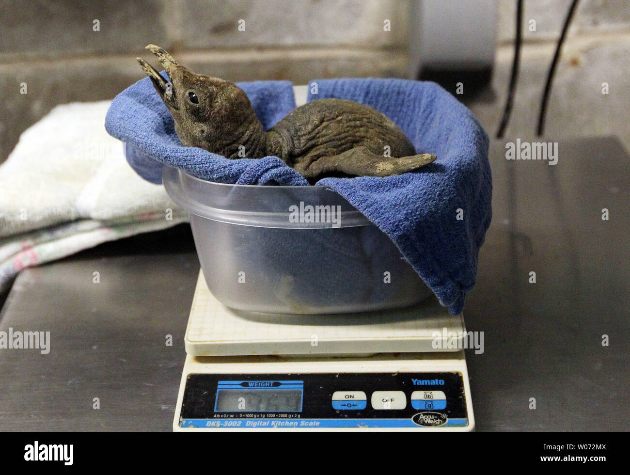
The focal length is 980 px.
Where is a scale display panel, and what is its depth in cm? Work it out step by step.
Location: (322, 399)
Endpoints: (181, 404), (464, 399)
Apparent size = sqrt((464 - 181)**2 + (404 - 399)**2) = 283 px
True size ~ 16.4 cm
Depth = focal length * true size / apparent size = 980 * 16.4 / 283 = 56.8 cm
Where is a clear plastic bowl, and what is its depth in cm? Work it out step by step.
Location: (291, 249)
Endpoints: (168, 193), (429, 294)
Apparent size = sqrt((429 - 168)**2 + (294 - 193)**2) = 280 px
True size ~ 16.5 cm
Depth = focal length * true size / apparent size = 980 * 16.5 / 280 = 57.8 cm
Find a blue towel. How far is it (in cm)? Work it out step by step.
Location: (388, 202)
Endpoints: (111, 104), (489, 202)
Apparent size = sqrt((489 - 111)**2 + (202 - 104)**2) = 390 px
True size ~ 22.4 cm
Depth = focal length * true size / apparent size = 980 * 22.4 / 390 = 56.3 cm
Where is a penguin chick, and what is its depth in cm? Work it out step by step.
Location: (290, 138)
Endpoints: (142, 67), (432, 161)
Apparent size = sqrt((432 - 142)**2 + (161 - 67)**2) = 305 px
True size ~ 19.0 cm
Depth = focal length * true size / apparent size = 980 * 19.0 / 305 = 61.0 cm
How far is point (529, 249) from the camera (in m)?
0.744
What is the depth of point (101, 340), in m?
0.655
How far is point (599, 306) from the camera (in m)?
0.674
